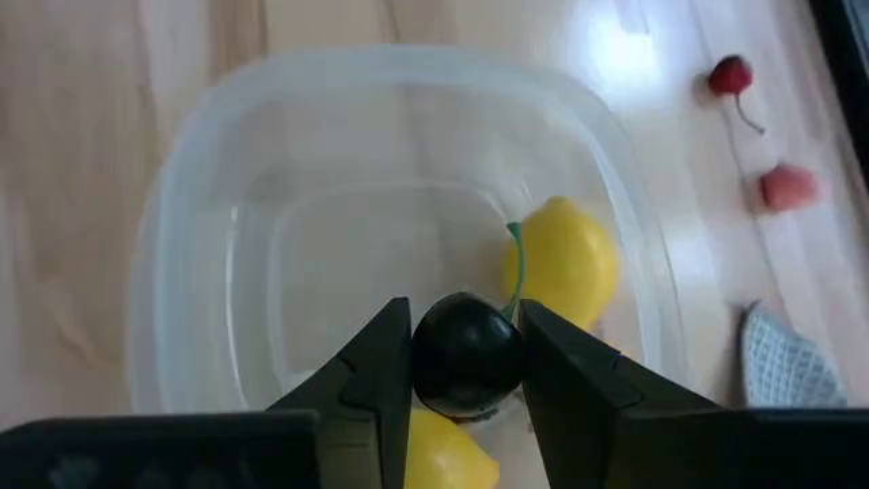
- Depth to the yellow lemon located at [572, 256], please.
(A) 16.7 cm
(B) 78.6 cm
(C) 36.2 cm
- A
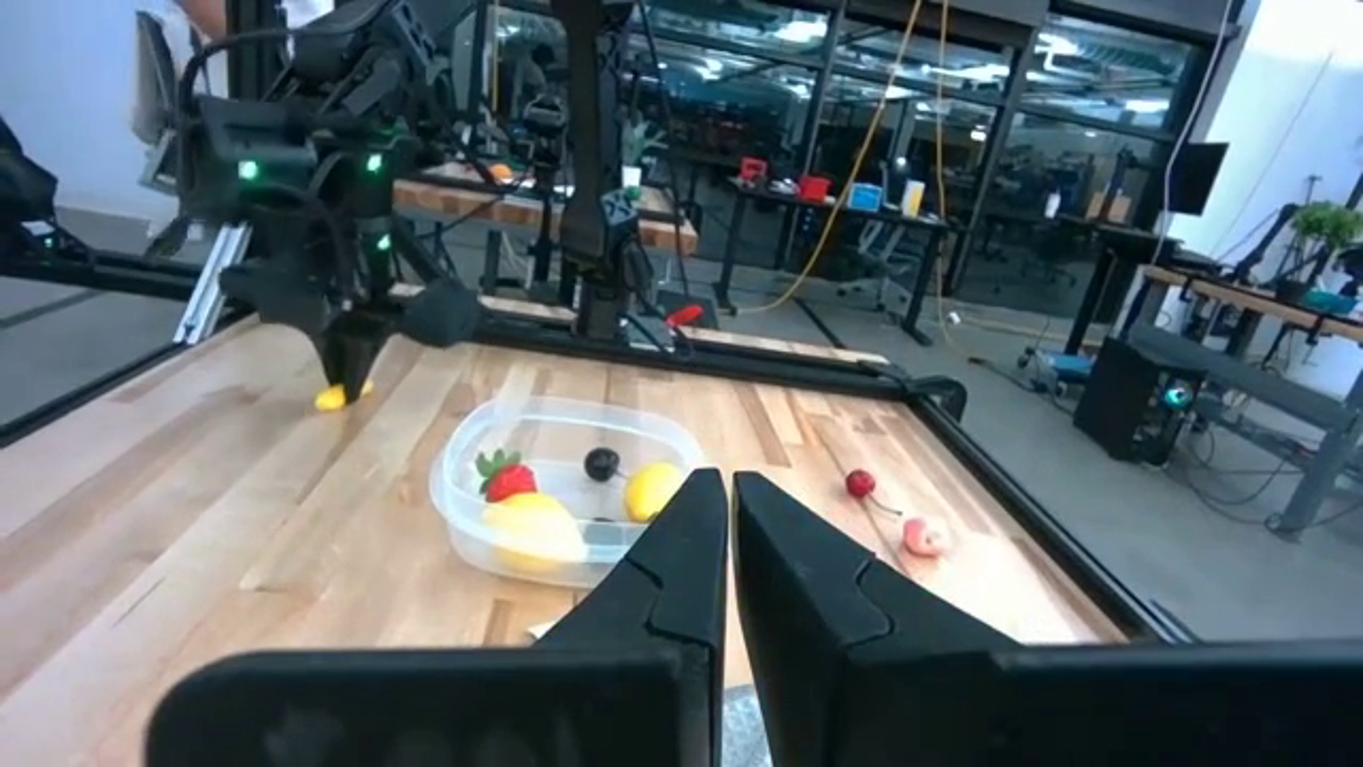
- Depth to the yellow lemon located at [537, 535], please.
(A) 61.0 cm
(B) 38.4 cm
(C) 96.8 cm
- B
